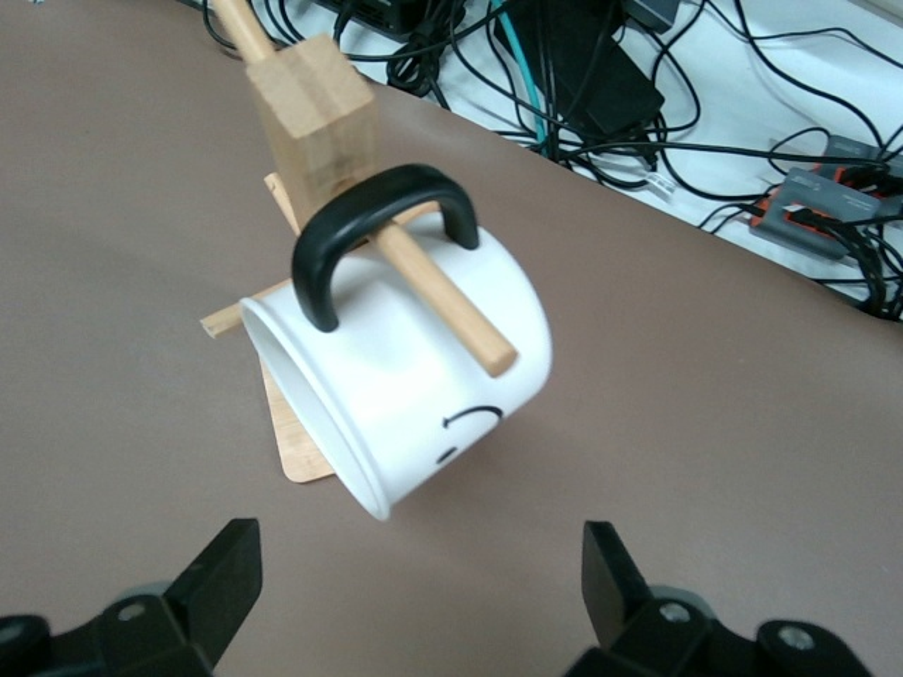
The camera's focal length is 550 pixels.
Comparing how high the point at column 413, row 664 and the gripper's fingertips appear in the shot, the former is lower.
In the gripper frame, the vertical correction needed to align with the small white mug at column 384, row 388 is 1.9 inches up.
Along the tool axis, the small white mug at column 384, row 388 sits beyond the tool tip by 0.5 inches.
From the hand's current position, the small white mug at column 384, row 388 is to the left.
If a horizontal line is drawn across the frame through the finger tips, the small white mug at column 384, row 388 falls above it.
